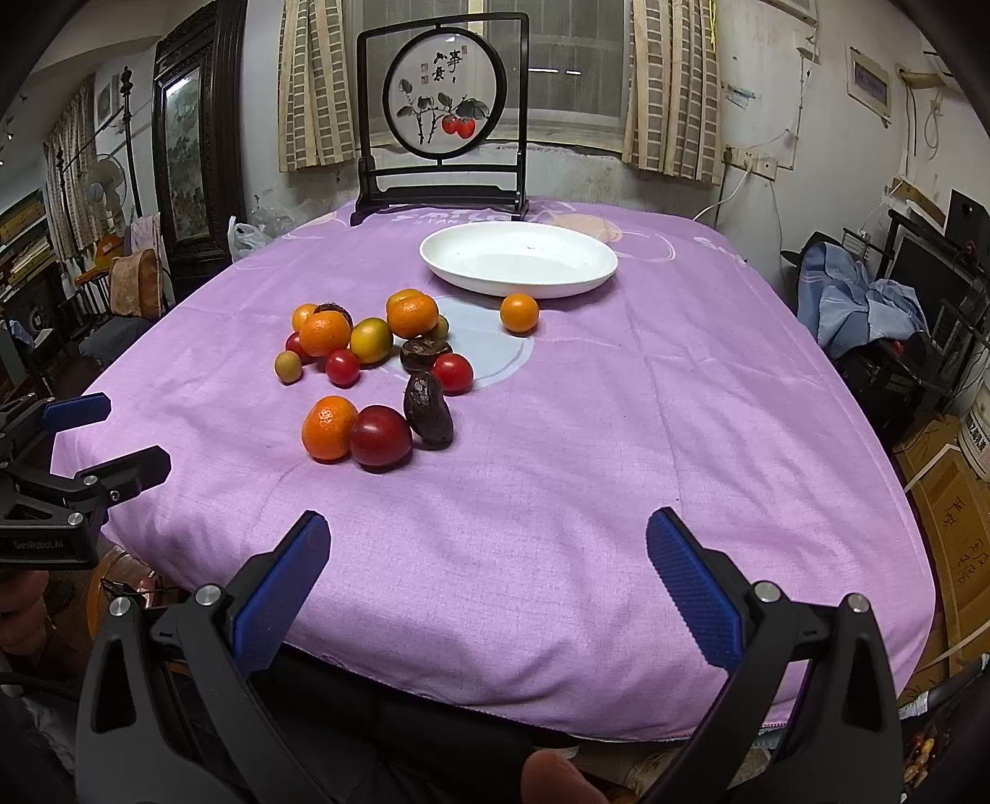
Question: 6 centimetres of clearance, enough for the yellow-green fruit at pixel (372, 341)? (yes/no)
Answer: yes

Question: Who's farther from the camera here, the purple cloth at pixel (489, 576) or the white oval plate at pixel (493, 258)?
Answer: That would be the white oval plate.

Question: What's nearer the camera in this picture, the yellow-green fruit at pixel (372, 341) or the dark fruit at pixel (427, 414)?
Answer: The dark fruit is the nearer one.

